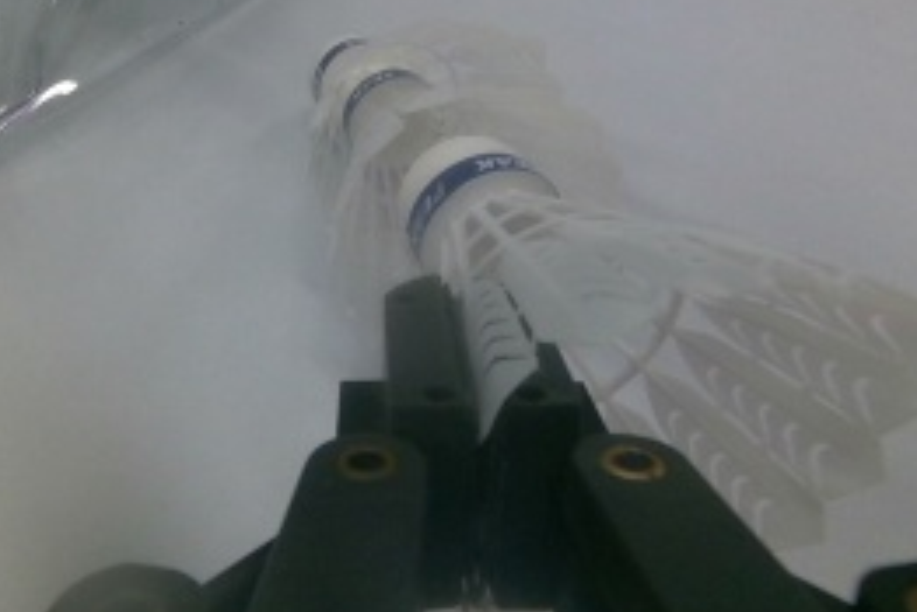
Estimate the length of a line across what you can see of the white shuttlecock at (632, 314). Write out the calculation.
True size ≈ 14.2 cm
Edge pixels: (321, 114), (880, 473)
Size in the image = √((880 − 321)² + (473 − 114)²) = 664 px
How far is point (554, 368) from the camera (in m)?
0.08
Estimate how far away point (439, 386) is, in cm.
8.2
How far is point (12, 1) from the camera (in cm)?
31.3
